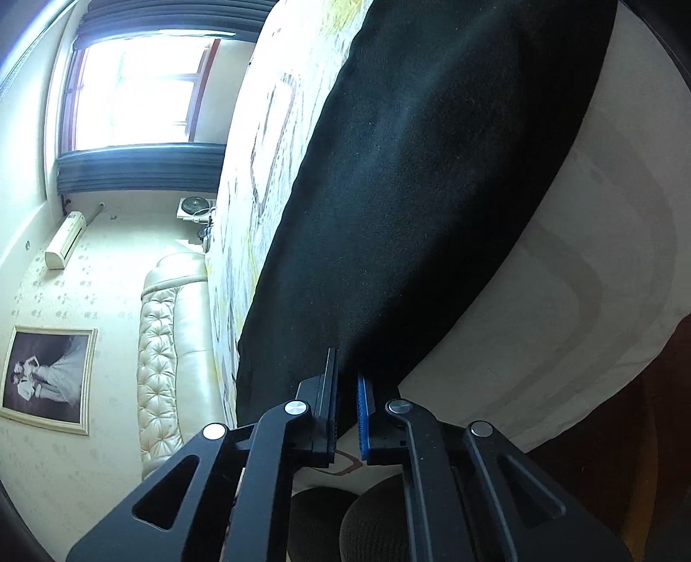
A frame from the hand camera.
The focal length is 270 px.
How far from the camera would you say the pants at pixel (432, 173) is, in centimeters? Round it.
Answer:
9 cm
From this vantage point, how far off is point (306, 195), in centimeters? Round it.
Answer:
18 cm
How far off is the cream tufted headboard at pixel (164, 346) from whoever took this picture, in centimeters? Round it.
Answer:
128 cm
